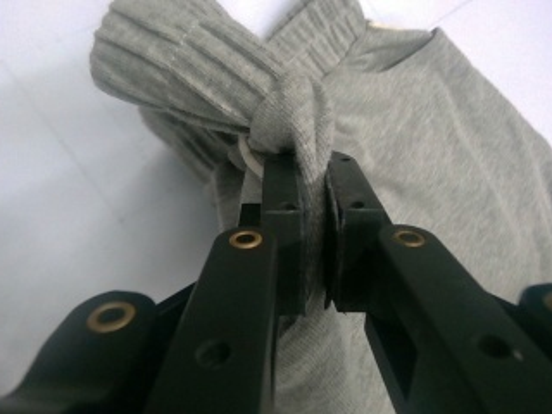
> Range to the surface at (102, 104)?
8.2 in
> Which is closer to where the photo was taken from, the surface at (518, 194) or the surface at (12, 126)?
the surface at (12, 126)
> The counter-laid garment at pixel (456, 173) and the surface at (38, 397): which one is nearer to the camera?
the surface at (38, 397)
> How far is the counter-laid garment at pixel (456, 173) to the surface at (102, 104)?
9.6 in
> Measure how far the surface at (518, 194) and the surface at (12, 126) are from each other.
13.6 in
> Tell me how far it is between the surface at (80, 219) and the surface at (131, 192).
1.1 in
